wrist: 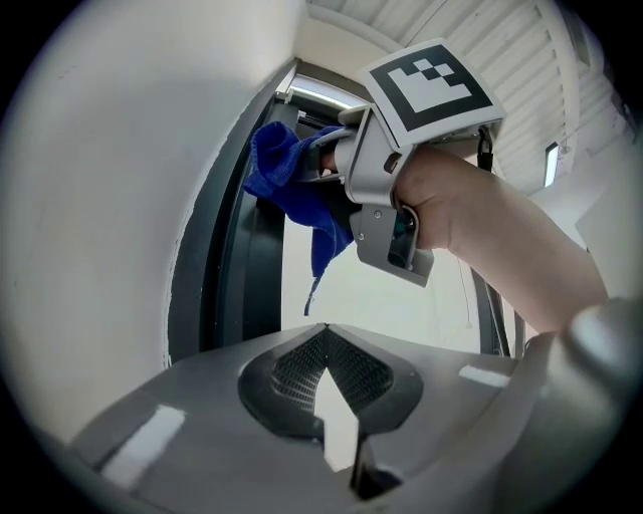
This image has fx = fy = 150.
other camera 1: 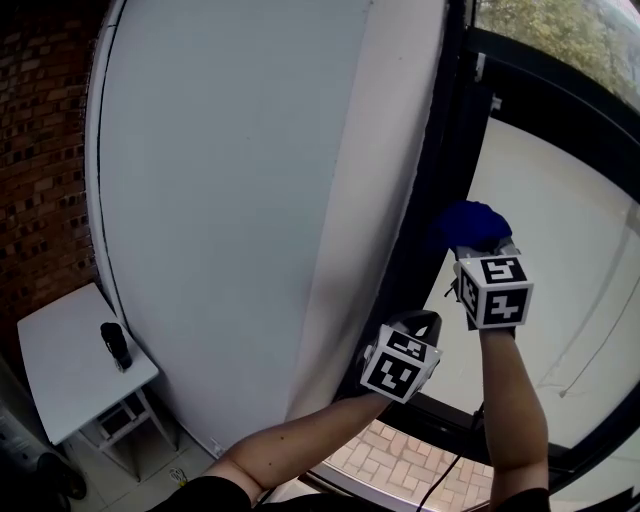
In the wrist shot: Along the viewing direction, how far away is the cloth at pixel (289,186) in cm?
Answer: 14.3
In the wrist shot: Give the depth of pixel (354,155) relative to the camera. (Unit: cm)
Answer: 9.8
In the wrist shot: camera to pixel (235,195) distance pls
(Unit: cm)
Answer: 15.4
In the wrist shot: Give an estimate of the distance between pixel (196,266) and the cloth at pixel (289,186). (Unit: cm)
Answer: 11.2
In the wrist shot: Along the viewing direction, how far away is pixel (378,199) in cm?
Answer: 10.3
